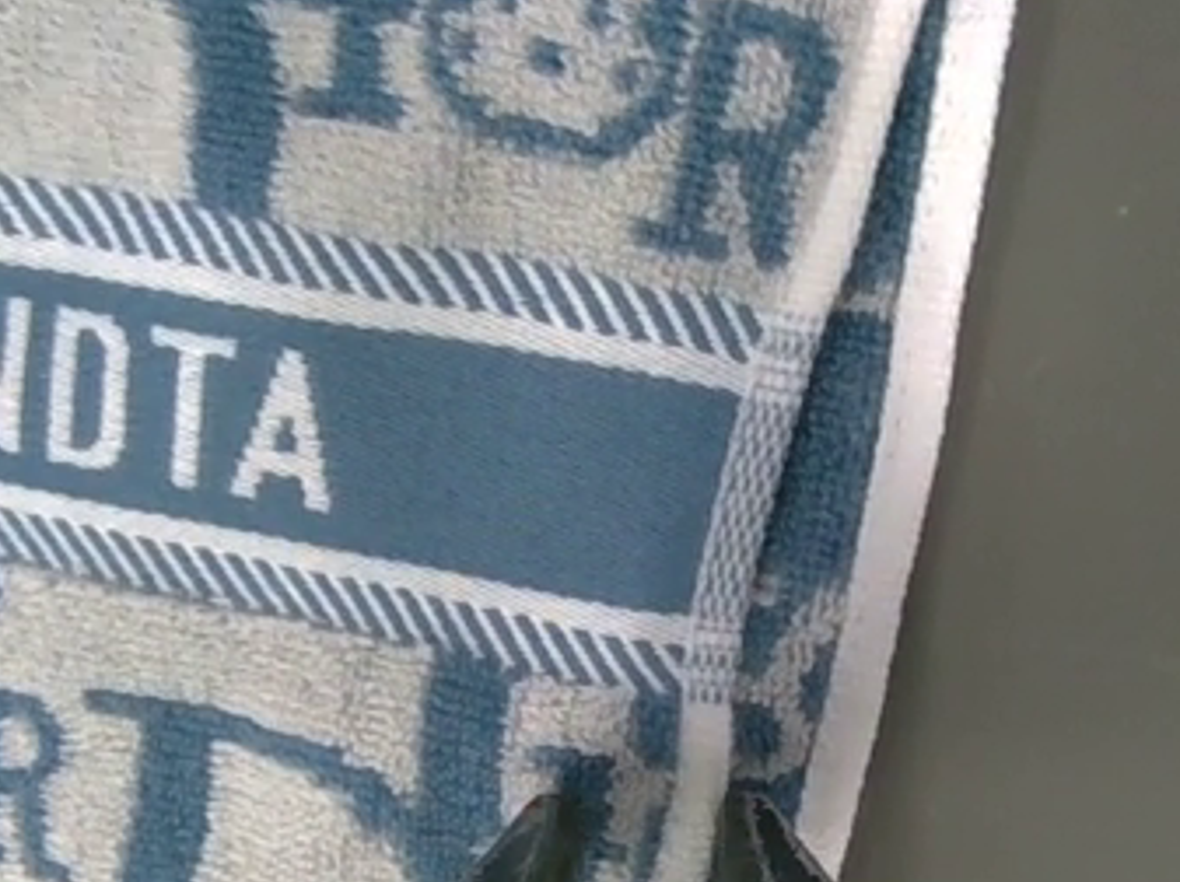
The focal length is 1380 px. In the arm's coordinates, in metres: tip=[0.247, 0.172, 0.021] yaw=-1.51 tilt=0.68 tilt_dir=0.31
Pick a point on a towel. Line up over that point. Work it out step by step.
Towel: at (257, 309)
Spot straight below the gripper: (654, 815)
Offset right in the picture ≈ -0.042 m
Offset up in the picture ≈ 0.055 m
Picture right, in the arm's axes = (cos(yaw), sin(yaw)) = (cos(-1.51), sin(-1.51)) = (0.061, -0.998)
Picture up, in the arm's axes = (-sin(yaw), cos(yaw)) = (0.998, 0.061)
Move = offset right × picture right + offset up × picture up = -0.042 × (0.061, -0.998) + 0.055 × (0.998, 0.061) = (0.052, 0.045) m
New position = tip + move = (0.247, 0.172) + (0.052, 0.045) = (0.299, 0.217) m
Distance to move = √(0.052² + 0.045²) = 0.069 m
Lined up before the move (within 0.02 m)? 0.069 ≥ 0.02, so no
